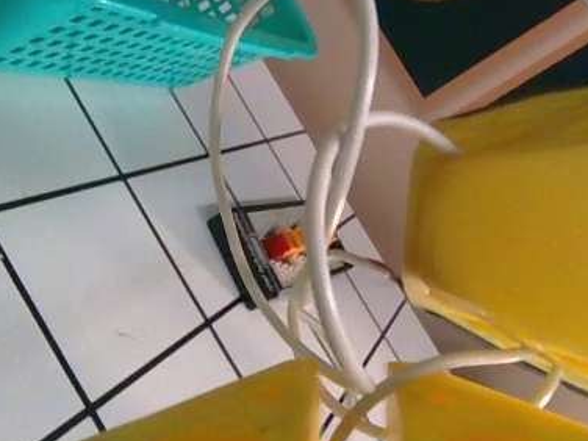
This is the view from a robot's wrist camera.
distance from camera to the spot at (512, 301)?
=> 0.073 m
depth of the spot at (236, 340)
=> 0.387 m
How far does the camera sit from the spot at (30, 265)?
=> 0.295 m
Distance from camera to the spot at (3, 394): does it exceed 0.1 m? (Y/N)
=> Y
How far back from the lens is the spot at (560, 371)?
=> 0.092 m
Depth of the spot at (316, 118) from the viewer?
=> 0.699 m
